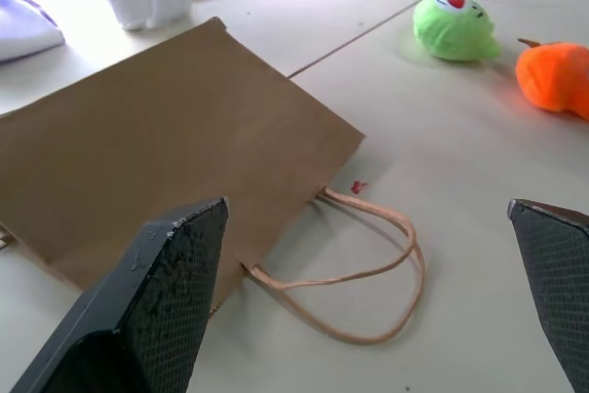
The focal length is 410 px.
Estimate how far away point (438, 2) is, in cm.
39.4
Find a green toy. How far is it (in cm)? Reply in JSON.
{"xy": [456, 27], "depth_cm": 38.5}
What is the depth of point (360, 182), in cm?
29.6
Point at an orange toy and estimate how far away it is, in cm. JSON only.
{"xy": [565, 81], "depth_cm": 33.8}
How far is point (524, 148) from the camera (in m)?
0.336
